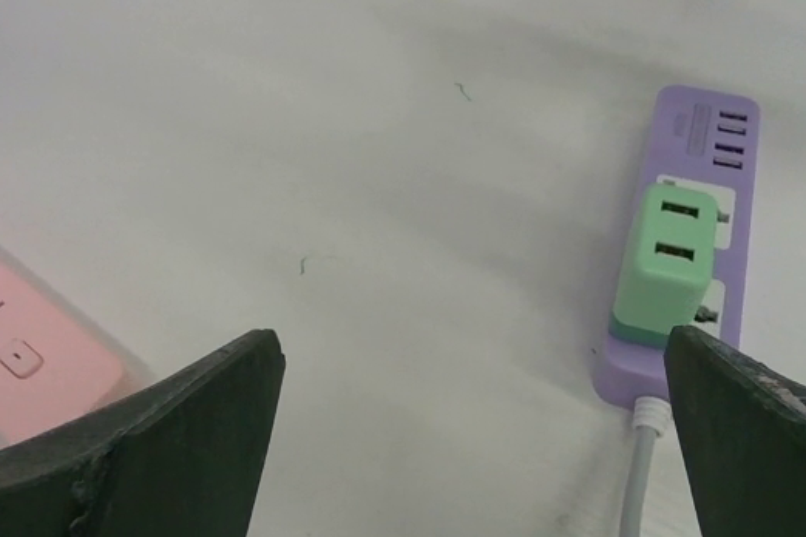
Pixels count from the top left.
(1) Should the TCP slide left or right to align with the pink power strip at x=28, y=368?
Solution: left
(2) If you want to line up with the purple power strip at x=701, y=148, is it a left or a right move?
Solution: right
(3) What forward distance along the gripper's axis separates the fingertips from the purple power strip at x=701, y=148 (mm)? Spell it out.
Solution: one hundred forty-eight millimetres
